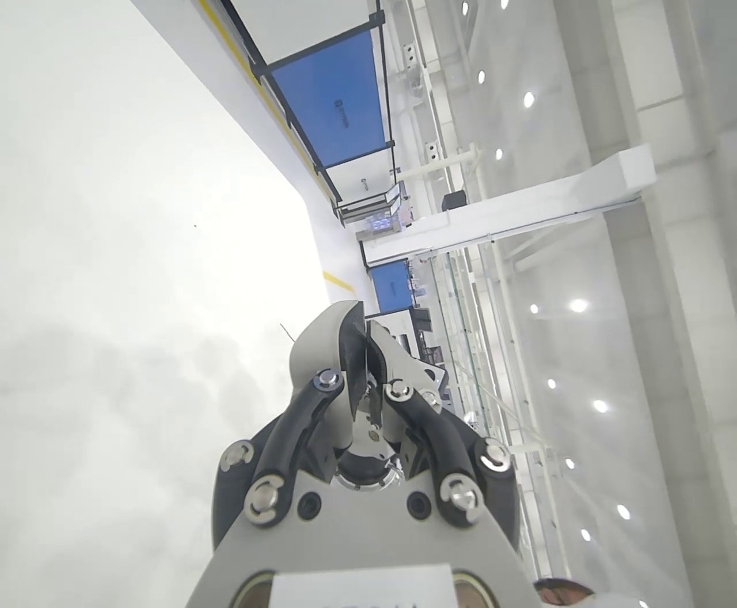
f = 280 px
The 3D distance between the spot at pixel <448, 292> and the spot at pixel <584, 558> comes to four hundred forty-six centimetres.
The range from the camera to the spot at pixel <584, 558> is three hundred fifty-two centimetres.
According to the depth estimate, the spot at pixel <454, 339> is five hundred two centimetres from the camera.
